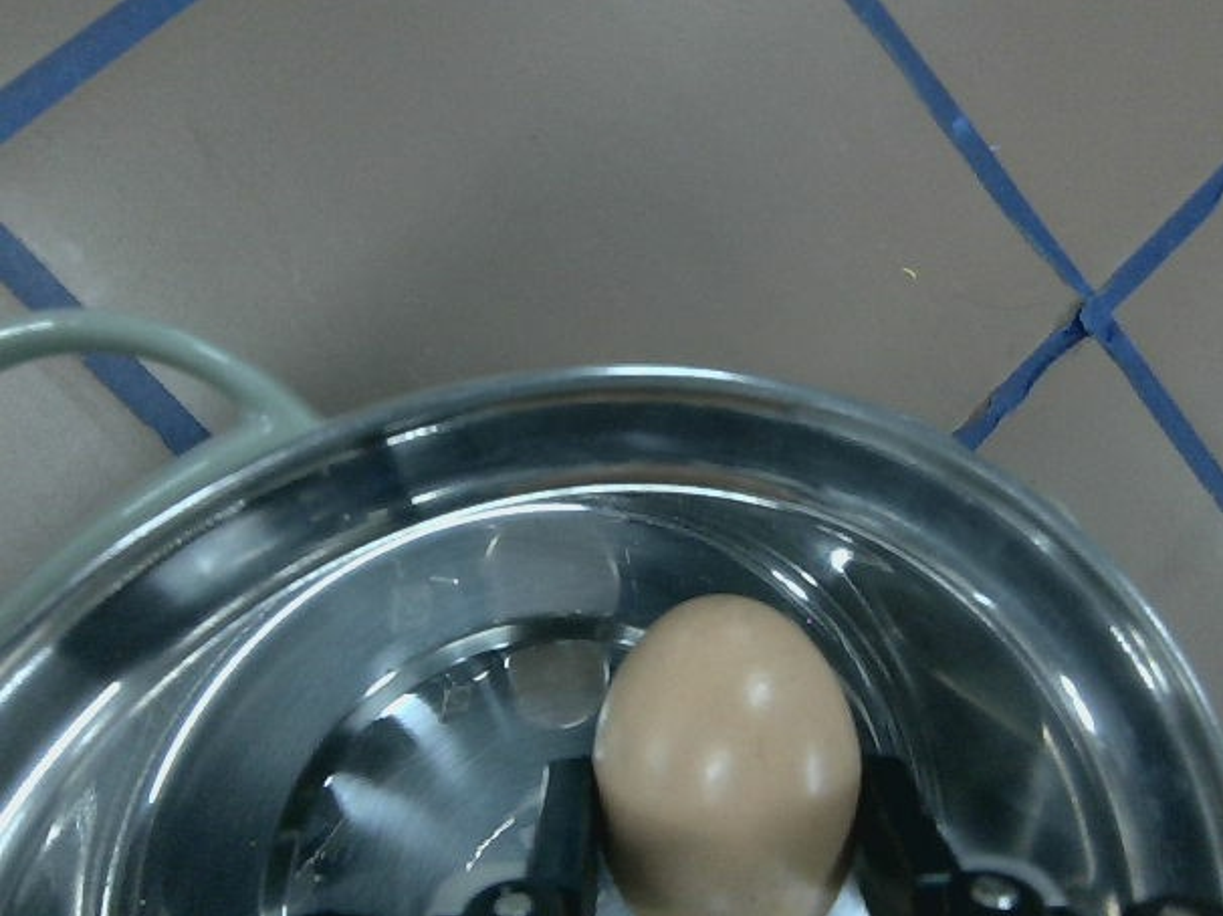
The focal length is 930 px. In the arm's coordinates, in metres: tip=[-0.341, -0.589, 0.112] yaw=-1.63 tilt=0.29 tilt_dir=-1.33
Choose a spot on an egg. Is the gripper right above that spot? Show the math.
Egg: pixel (729, 751)
Spot straight below the gripper: (723, 818)
Error right in the image: about -0.005 m
Error up in the image: about 0.017 m
Image right, in the arm's axes = (cos(yaw), sin(yaw)) = (cos(-1.63), sin(-1.63)) = (-0.059, -0.998)
Image up, in the arm's axes = (-sin(yaw), cos(yaw)) = (0.998, -0.059)
Move = error right * image right + error up * image up = -0.005 * (-0.059, -0.998) + 0.017 * (0.998, -0.059) = (0.017, 0.004) m
Target = tip + move = (-0.341, -0.589) + (0.017, 0.004) = (-0.324, -0.585) m
Length of the move = sqrt(0.017^2 + 0.004^2) = 0.017 m
Lined up (within 0.02 m)? 0.017 < 0.02, so yes
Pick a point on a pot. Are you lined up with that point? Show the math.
Pot: pixel (293, 687)
Spot straight below the gripper: (723, 818)
Error right in the image: about -0.075 m
Error up in the image: about 0.014 m
Image right, in the arm's axes = (cos(yaw), sin(yaw)) = (cos(-1.63), sin(-1.63)) = (-0.059, -0.998)
Image up, in the arm's axes = (-sin(yaw), cos(yaw)) = (0.998, -0.059)
Move = error right * image right + error up * image up = -0.075 * (-0.059, -0.998) + 0.014 * (0.998, -0.059) = (0.018, 0.074) m
Target = tip + move = (-0.341, -0.589) + (0.018, 0.074) = (-0.323, -0.515) m
Length of the move = sqrt(0.018^2 + 0.074^2) = 0.076 m
Lined up (within 0.02 m)? 0.076 >= 0.02, so no
